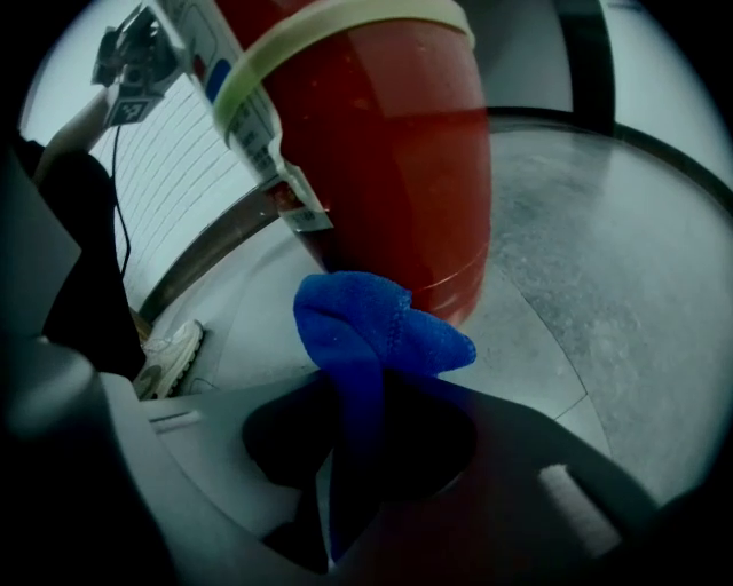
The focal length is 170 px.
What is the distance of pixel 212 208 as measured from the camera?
61.2 cm

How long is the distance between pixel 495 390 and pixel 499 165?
1.463 feet

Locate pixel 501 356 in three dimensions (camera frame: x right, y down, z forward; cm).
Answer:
(9.5, 5.0, 9.9)

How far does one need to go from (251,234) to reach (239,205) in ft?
0.46

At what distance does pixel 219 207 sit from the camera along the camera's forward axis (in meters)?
0.62

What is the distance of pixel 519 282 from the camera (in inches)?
4.94

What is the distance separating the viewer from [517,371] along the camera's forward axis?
0.288ft

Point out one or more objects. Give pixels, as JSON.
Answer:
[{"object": "blue cloth", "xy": [368, 332]}]

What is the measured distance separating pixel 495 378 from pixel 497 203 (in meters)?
0.24

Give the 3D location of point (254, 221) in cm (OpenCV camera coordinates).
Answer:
(-49.9, -28.6, 67.0)

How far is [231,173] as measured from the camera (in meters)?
0.54

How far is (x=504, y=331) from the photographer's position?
109 millimetres

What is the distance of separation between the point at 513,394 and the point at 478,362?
1.29 inches

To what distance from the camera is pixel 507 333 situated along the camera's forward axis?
0.350ft

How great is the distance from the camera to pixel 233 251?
745mm

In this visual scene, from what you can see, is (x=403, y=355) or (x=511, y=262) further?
(x=511, y=262)
